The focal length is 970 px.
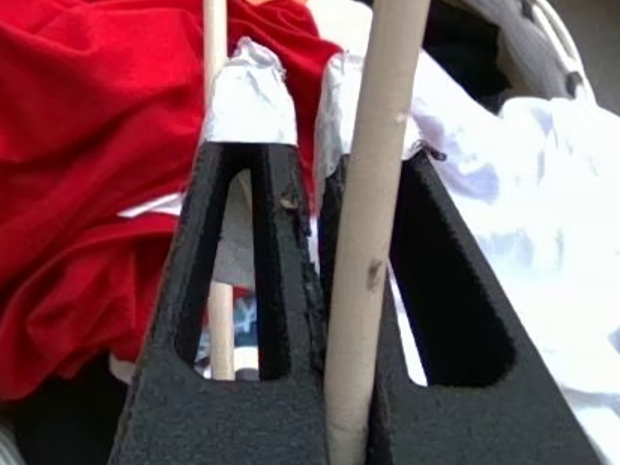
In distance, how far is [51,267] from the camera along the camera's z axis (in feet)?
1.314

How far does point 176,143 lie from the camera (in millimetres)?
391

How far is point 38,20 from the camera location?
38.1 cm

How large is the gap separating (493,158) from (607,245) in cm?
5.7

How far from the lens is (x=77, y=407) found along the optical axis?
18.46 inches

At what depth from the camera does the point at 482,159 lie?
417 millimetres

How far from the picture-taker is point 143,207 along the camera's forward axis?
403mm

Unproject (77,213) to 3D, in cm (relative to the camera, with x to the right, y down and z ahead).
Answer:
(-9.5, -0.8, 39.3)

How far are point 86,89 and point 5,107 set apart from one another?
36 millimetres

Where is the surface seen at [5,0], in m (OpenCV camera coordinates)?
(-0.123, -0.093, 0.377)

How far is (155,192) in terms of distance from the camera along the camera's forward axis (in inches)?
15.79

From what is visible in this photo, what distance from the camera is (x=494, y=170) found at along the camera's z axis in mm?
414

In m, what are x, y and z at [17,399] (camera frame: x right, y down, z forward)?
(-0.143, 0.081, 0.477)

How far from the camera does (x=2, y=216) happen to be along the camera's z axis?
0.392 meters
